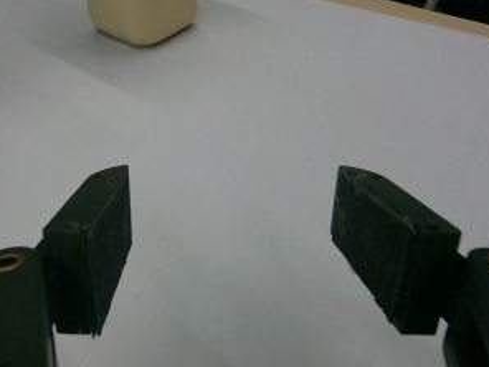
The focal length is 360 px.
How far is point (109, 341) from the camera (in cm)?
15.1
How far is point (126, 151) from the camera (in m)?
0.23
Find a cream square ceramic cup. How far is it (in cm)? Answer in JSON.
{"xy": [141, 0], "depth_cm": 28.4}
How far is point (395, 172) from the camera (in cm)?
21.3
